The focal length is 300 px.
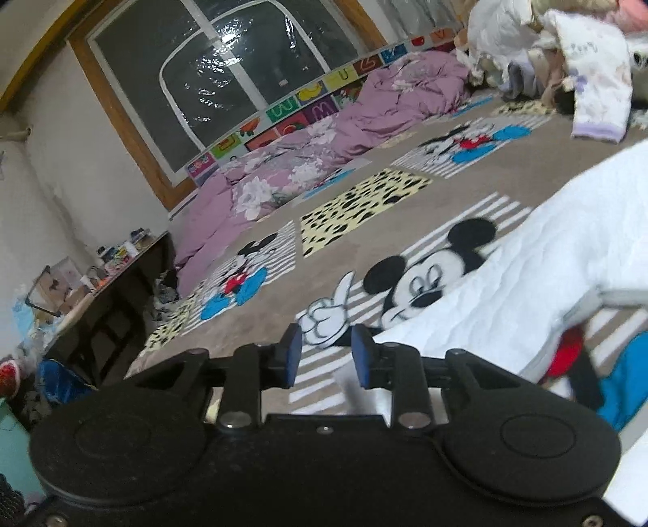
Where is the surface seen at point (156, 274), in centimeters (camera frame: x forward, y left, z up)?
(159.3, 100.0, -7.7)

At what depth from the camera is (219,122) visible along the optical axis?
1382 mm

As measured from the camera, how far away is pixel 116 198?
1440 mm

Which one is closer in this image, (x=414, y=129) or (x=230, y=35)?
(x=414, y=129)

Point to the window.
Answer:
[227,77]

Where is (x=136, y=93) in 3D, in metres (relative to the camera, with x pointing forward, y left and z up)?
(1.263, 1.066, 0.953)

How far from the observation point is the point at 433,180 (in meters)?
0.491

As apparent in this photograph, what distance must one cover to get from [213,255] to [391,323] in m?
1.039

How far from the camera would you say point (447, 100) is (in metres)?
0.995

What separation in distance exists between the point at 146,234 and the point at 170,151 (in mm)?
481

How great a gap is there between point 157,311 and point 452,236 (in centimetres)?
143.9

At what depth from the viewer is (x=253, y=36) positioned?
1.219 m

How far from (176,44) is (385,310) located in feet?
5.766

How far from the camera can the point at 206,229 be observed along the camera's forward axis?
4.157 feet

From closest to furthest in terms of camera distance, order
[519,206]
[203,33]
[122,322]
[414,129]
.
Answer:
[519,206]
[414,129]
[203,33]
[122,322]

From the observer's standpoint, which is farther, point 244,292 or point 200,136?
point 200,136

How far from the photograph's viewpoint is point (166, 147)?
141.2 cm

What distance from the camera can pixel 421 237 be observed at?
35.5 centimetres
